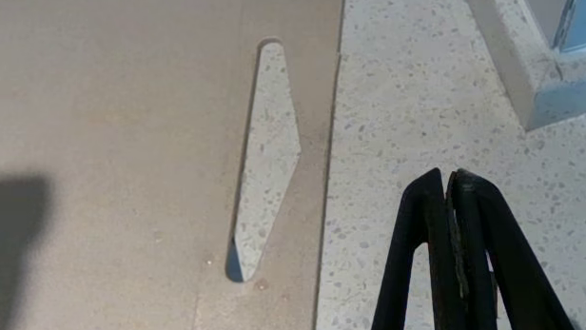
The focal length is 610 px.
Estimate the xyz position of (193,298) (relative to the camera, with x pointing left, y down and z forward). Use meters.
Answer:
(0.055, 0.075, 0.353)

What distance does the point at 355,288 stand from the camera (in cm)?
33.8

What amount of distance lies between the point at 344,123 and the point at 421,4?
0.330 ft

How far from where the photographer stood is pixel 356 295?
0.336 m

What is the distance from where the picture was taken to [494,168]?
1.153 ft

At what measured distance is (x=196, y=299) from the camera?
13.88 inches

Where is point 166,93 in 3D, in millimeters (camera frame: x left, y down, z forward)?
(79, -45, 415)

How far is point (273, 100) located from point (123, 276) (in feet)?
0.454

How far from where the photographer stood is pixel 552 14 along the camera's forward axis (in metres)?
0.305

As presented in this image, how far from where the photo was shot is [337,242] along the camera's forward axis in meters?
0.352

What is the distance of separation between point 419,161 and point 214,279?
137mm

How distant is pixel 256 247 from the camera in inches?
14.13

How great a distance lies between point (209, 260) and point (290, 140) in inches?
3.43

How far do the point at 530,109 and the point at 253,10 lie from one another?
199 millimetres

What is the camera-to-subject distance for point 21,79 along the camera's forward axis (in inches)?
17.31

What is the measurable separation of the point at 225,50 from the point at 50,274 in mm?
174

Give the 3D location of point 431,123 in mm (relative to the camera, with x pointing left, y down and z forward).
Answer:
(-85, -26, 372)

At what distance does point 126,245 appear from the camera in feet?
1.230
